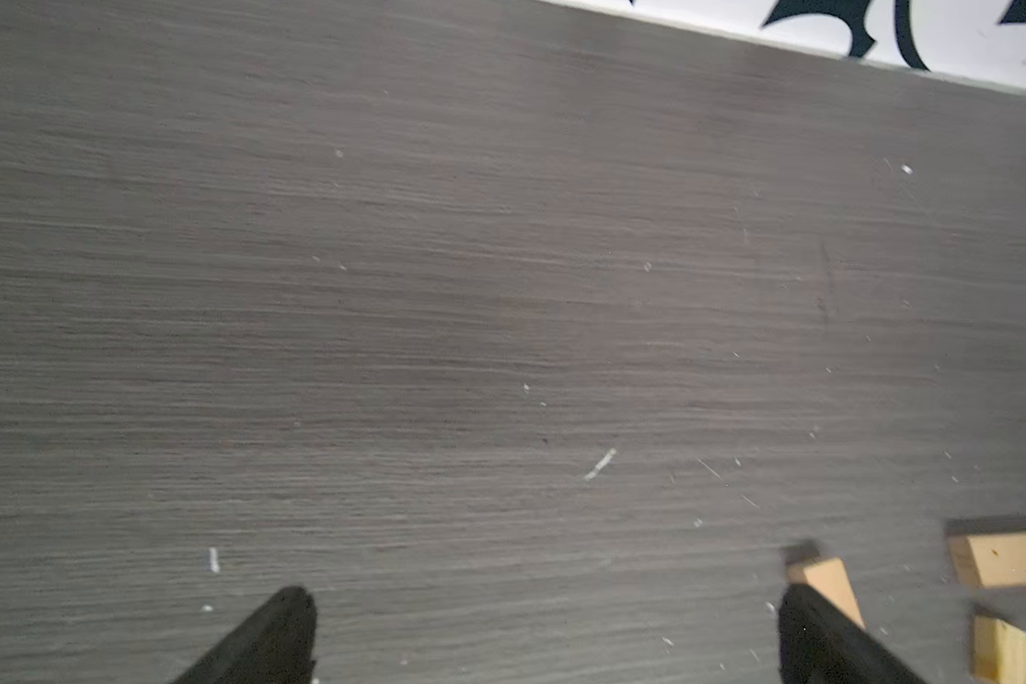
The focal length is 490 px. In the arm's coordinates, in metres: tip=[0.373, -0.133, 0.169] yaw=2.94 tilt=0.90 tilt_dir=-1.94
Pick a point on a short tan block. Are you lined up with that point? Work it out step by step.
Short tan block: at (824, 567)
Going straight down, the gripper lands at: (467, 594)
Error right in the image: about 0.188 m
Error up in the image: about 0.009 m
Image right, in the arm's axes = (cos(yaw), sin(yaw)) = (cos(2.94), sin(2.94)) = (-0.980, 0.200)
Image up, in the arm's axes = (-sin(yaw), cos(yaw)) = (-0.200, -0.980)
Move = error right * image right + error up * image up = 0.188 * (-0.980, 0.200) + 0.009 * (-0.200, -0.980) = (-0.186, 0.029) m
Goal = tip + move = (0.373, -0.133) + (-0.186, 0.029) = (0.187, -0.104) m
Distance to move = sqrt((-0.186)^2 + 0.029^2) = 0.188 m
Lined up (within 0.02 m)? 0.188 >= 0.02, so no
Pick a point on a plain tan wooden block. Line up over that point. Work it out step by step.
Plain tan wooden block: at (1008, 652)
Going straight down, the gripper lands at: (467, 594)
Error right in the image: about 0.294 m
Error up in the image: about -0.033 m
Image right, in the arm's axes = (cos(yaw), sin(yaw)) = (cos(2.94), sin(2.94)) = (-0.980, 0.200)
Image up, in the arm's axes = (-sin(yaw), cos(yaw)) = (-0.200, -0.980)
Move = error right * image right + error up * image up = 0.294 * (-0.980, 0.200) + (-0.033) * (-0.200, -0.980) = (-0.282, 0.091) m
Goal = tip + move = (0.373, -0.133) + (-0.282, 0.091) = (0.091, -0.042) m
Distance to move = sqrt((-0.282)^2 + 0.091^2) = 0.296 m
Lined up before moving (within 0.02 m)? 0.296 >= 0.02, so no
